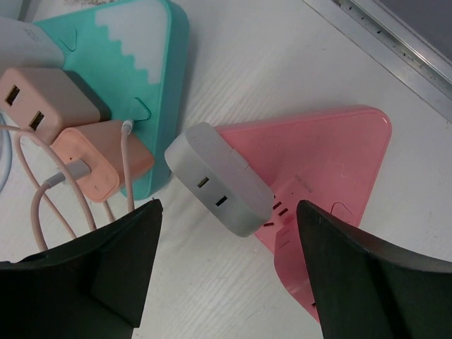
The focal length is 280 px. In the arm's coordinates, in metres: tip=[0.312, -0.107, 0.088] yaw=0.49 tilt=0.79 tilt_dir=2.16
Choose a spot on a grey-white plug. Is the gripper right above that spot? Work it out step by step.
Grey-white plug: pixel (219, 180)
Spot straight below the gripper: (229, 207)
Offset right in the image ≈ -0.004 m
Offset up in the image ≈ 0.017 m
Image right, in the arm's axes = (cos(yaw), sin(yaw)) = (cos(0.49), sin(0.49)) = (0.882, 0.471)
Image up, in the arm's axes = (-sin(yaw), cos(yaw)) = (-0.471, 0.882)
Move = offset right × image right + offset up × image up = -0.004 × (0.882, 0.471) + 0.017 × (-0.471, 0.882) = (-0.012, 0.013) m
New position = tip + move = (0.312, -0.107) + (-0.012, 0.013) = (0.300, -0.094) m
Distance to move = √((-0.012)² + 0.013²) = 0.018 m
Lined up (within 0.02 m)? 0.018 < 0.02, so yes
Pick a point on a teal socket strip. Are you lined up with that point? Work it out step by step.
Teal socket strip: pixel (152, 64)
Spot straight below the gripper: (229, 207)
Offset right in the image ≈ -0.050 m
Offset up in the image ≈ 0.082 m
Image right, in the arm's axes = (cos(yaw), sin(yaw)) = (cos(0.49), sin(0.49)) = (0.882, 0.471)
Image up, in the arm's axes = (-sin(yaw), cos(yaw)) = (-0.471, 0.882)
Move = offset right × image right + offset up × image up = -0.050 × (0.882, 0.471) + 0.082 × (-0.471, 0.882) = (-0.083, 0.049) m
New position = tip + move = (0.312, -0.107) + (-0.083, 0.049) = (0.229, -0.058) m
Distance to move = √((-0.083)² + 0.049²) = 0.096 m
Lined up (within 0.02 m)? 0.096 ≥ 0.02, so no
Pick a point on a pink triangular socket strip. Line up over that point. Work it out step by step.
Pink triangular socket strip: pixel (325, 155)
Spot straight below the gripper: (229, 207)
Offset right in the image ≈ 0.056 m
Offset up in the image ≈ 0.027 m
Image right, in the arm's axes = (cos(yaw), sin(yaw)) = (cos(0.49), sin(0.49)) = (0.882, 0.471)
Image up, in the arm's axes = (-sin(yaw), cos(yaw)) = (-0.471, 0.882)
Move = offset right × image right + offset up × image up = 0.056 × (0.882, 0.471) + 0.027 × (-0.471, 0.882) = (0.037, 0.050) m
New position = tip + move = (0.312, -0.107) + (0.037, 0.050) = (0.349, -0.057) m
Distance to move = √(0.037² + 0.050²) = 0.062 m
Lined up before moving (within 0.02 m)? 0.062 ≥ 0.02, so no
